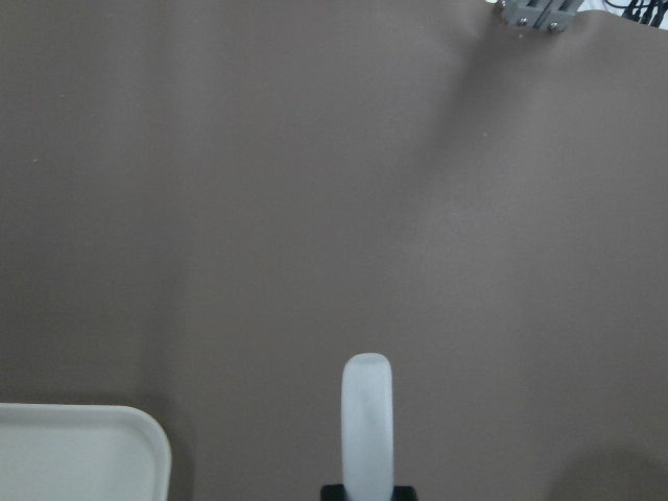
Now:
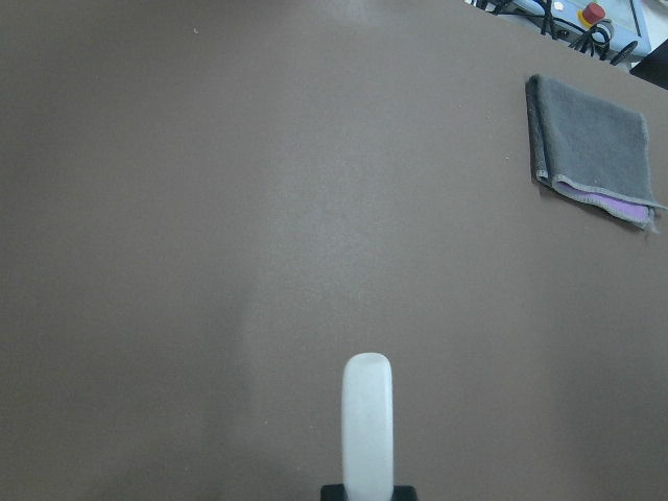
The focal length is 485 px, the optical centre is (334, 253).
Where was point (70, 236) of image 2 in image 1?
[477, 322]
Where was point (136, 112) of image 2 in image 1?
[475, 216]
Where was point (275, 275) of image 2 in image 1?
[603, 320]
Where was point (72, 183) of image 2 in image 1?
[462, 283]
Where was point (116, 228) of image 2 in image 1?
[499, 309]
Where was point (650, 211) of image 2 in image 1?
out of view
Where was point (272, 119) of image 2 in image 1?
[559, 194]
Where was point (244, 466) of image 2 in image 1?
[630, 457]
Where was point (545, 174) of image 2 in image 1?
out of view
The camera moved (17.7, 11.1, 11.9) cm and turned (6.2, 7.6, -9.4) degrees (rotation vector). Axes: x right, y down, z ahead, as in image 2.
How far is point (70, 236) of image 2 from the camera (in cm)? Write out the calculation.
Match in image 1: (477, 322)
Lens distortion: small
With the camera's turn undone = (477, 322) rotated by (-6.2, -7.6, 9.4) degrees = (395, 391)
Disparity in x = 395 - 70 = 325 px
Pixels from centre = 395 - 334 = 61 px
Depth = (focal length · move right - pixels from centre · move ahead) / disparity = (485 · 17.7 - 61 · 11.9) / 325 = (8584.5 - 725.9) / 325 = 7858.6 / 325 = 24.2 cm
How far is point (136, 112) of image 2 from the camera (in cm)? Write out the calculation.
Match in image 1: (475, 216)
Lens distortion: small
With the camera's turn undone = (475, 216) rotated by (-6.2, -7.6, 9.4) degrees = (407, 286)
Disparity in x = 407 - 136 = 271 px
Pixels from centre = 407 - 334 = 73 px
Depth = (focal length · move right - pixels from centre · move ahead) / disparity = (485 · 17.7 - 73 · 11.9) / 271 = (8584.5 - 868.7) / 271 = 7715.8 / 271 = 28.5 cm
